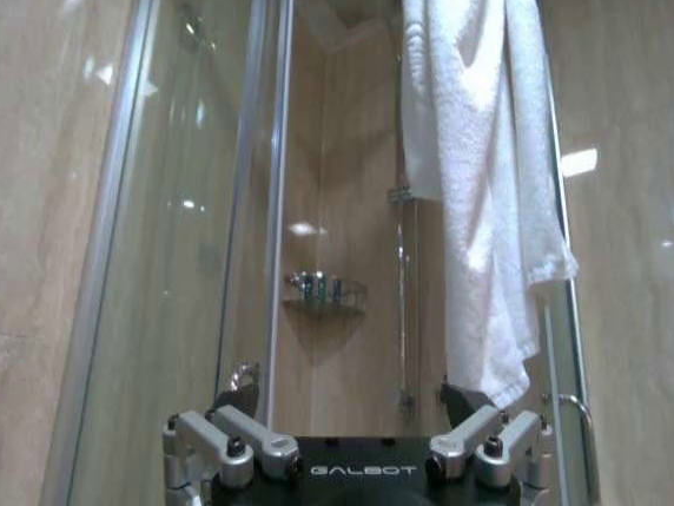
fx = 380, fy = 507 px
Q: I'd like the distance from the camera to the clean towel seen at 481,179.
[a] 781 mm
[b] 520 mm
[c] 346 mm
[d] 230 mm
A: [b]
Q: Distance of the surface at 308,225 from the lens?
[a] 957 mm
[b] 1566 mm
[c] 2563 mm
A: [b]
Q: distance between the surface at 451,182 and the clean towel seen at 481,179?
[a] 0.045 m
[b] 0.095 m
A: [a]
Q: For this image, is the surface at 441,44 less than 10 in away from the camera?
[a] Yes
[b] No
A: [b]
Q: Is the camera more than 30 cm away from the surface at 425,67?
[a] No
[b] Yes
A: [b]
